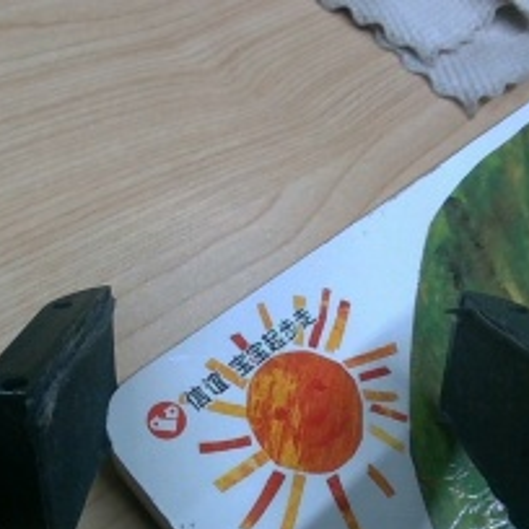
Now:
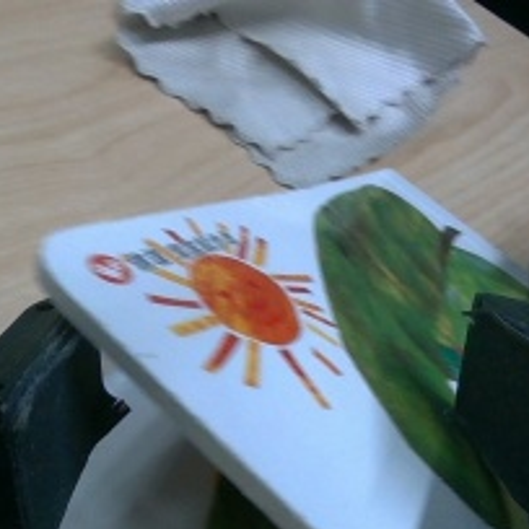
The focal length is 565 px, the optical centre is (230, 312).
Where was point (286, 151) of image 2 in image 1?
[447, 55]
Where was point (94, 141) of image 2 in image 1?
[218, 49]
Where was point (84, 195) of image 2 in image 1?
[211, 113]
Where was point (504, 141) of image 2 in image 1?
out of view
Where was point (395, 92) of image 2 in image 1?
out of view
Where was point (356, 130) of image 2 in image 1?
out of view
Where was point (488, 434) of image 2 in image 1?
on the gripper
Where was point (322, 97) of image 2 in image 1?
out of view
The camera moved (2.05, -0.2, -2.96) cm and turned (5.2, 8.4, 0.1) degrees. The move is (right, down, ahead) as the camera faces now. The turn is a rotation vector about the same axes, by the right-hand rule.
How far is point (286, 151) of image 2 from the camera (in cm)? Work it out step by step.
Same point in image 1: (447, 55)
Lens distortion: small
Without the rotation = (447, 55) rotated by (-5.2, -8.4, -0.1) degrees = (350, 124)
Disparity in x = 350 − 286 = 64 px
Pixels from centre = 350 − 230 = 120 px
Depth = (focal length × move right − pixels from centre × move ahead) / disparity = (565 × 2.05 − 120 × (-2.96)) / 64 = (1158.25 − (-355.2)) / 64 = 1513.45 / 64 = 23.6 cm
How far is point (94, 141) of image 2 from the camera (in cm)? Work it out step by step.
Same point in image 1: (218, 49)
Lens distortion: small
Without the rotation = (218, 49) rotated by (-5.2, -8.4, -0.1) degrees = (136, 106)
Disparity in x = 136 − 94 = 42 px
Pixels from centre = 136 − 230 = -94 px
Depth = (focal length × move right − pixels from centre × move ahead) / disparity = (565 × 2.05 − (-94) × (-2.96)) / 42 = (1158.25 − 278.24) / 42 = 880.01 / 42 = 21.0 cm
